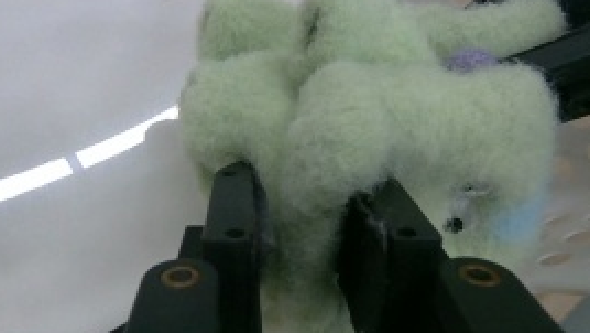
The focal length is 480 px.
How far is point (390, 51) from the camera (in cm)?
9.8
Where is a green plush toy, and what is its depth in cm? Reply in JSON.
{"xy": [351, 91], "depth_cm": 8.5}
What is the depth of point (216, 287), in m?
0.07
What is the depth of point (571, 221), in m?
0.16
